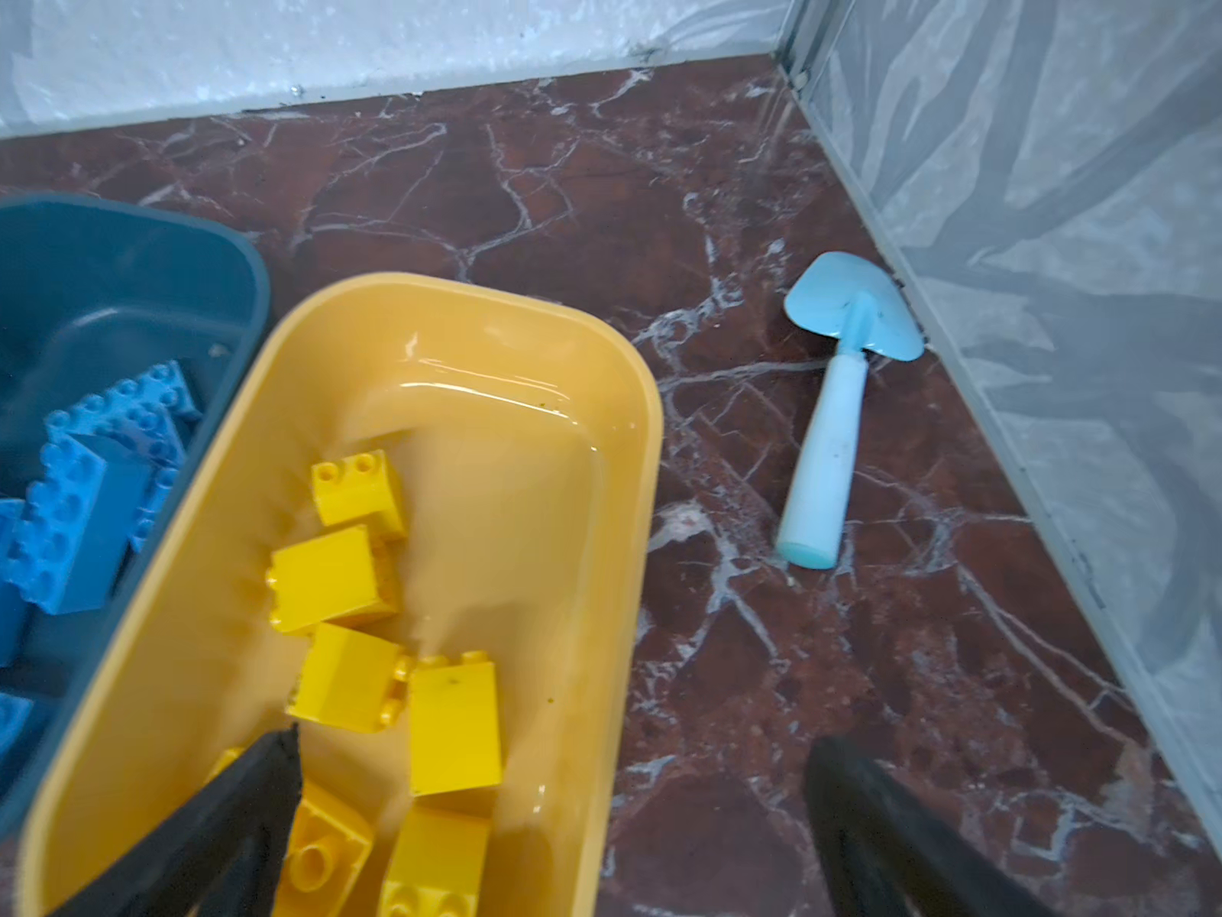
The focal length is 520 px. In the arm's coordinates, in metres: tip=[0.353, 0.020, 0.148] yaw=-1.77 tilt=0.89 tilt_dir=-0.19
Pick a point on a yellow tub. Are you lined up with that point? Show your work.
Yellow tub: at (505, 399)
Going straight down, the gripper lands at: (543, 731)
Gap right in the picture ≈ -0.019 m
Gap up in the picture ≈ 0.148 m
Picture right, in the arm's axes = (cos(yaw), sin(yaw)) = (cos(-1.77), sin(-1.77)) = (-0.198, -0.980)
Picture up, in the arm's axes = (-sin(yaw), cos(yaw)) = (0.980, -0.198)
Move = gap right * picture right + gap up * picture up = -0.019 * (-0.198, -0.980) + 0.148 * (0.980, -0.198) = (0.149, -0.011) m
New position = tip + move = (0.353, 0.020) + (0.149, -0.011) = (0.502, 0.009) m
Distance to move = sqrt(0.149^2 + (-0.011)^2) = 0.149 m
Lined up (within 0.02 m)? 0.149 >= 0.02, so no
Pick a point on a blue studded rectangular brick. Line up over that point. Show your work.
Blue studded rectangular brick: at (72, 533)
Going straight down, the gripper lands at: (543, 731)
Gap right in the picture ≈ -0.189 m
Gap up in the picture ≈ 0.070 m
Picture right, in the arm's axes = (cos(yaw), sin(yaw)) = (cos(-1.77), sin(-1.77)) = (-0.198, -0.980)
Picture up, in the arm's axes = (-sin(yaw), cos(yaw)) = (0.980, -0.198)
Move = gap right * picture right + gap up * picture up = -0.189 * (-0.198, -0.980) + 0.070 * (0.980, -0.198) = (0.106, 0.171) m
New position = tip + move = (0.353, 0.020) + (0.106, 0.171) = (0.459, 0.191) m
Distance to move = sqrt(0.106^2 + 0.171^2) = 0.201 m
Lined up already (within 0.02 m)? 0.201 >= 0.02, so no
